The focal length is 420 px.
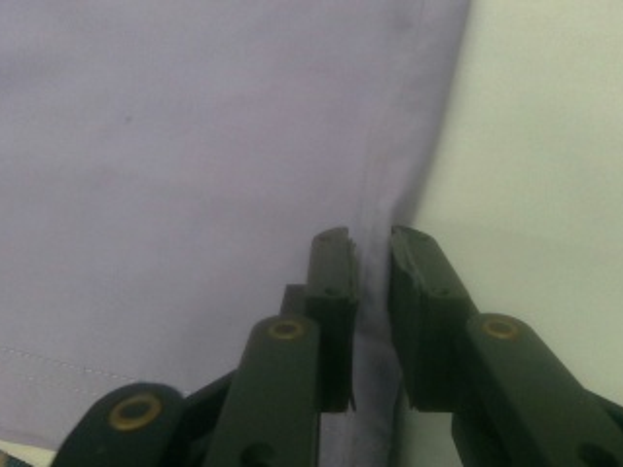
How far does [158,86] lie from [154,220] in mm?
57

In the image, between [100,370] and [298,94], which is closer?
[100,370]

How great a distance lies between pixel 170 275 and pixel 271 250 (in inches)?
1.32

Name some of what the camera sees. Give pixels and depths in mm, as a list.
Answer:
- shorts (135, 164): 154 mm

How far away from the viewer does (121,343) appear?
0.13m

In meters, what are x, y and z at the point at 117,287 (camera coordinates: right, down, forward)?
(-0.062, 0.017, 0.140)

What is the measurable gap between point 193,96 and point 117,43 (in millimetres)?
43

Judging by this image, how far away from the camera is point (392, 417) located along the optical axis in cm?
10.8

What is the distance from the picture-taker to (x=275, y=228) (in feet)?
0.45

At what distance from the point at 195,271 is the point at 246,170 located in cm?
3.8

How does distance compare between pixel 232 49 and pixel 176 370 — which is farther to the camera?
pixel 232 49

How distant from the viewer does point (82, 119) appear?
167 millimetres

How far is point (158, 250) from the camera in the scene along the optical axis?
0.462 ft

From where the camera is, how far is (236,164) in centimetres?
14.8

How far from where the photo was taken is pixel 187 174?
14.9cm

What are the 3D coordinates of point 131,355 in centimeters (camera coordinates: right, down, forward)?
(-5.5, 3.7, 13.1)

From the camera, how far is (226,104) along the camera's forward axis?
15.9cm

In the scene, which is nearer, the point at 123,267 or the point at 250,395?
the point at 250,395
